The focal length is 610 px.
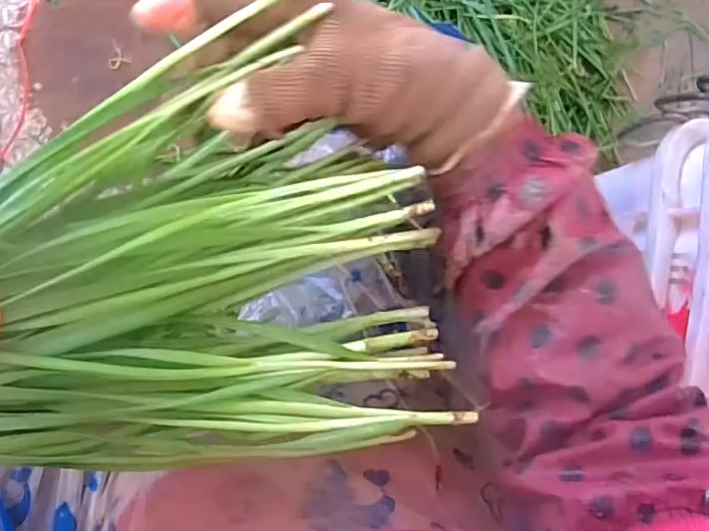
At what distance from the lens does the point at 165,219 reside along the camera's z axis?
23.7 centimetres

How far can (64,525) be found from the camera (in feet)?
1.153

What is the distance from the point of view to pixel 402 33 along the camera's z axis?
25.8 cm

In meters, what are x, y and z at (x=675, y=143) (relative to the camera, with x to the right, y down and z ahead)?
(0.323, -0.121, 0.536)

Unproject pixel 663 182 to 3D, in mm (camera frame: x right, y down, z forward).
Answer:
(303, -82, 533)

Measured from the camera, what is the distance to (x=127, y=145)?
0.791ft

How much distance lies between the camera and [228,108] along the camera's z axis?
9.66 inches

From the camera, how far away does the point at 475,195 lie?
27.9cm

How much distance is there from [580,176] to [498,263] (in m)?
0.059

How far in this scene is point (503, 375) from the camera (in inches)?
11.47

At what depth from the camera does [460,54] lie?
26.3 centimetres

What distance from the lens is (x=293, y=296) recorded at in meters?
0.403

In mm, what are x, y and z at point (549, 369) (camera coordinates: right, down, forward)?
(94, 46, 278)
